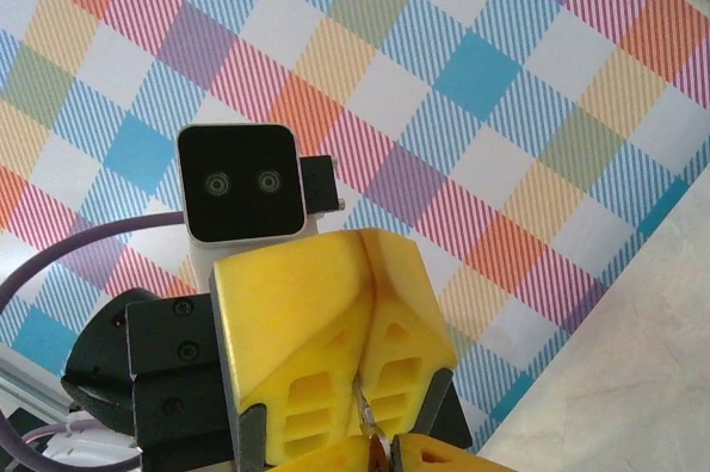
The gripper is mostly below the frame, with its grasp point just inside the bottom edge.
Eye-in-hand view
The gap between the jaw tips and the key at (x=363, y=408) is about 0.013 meters.
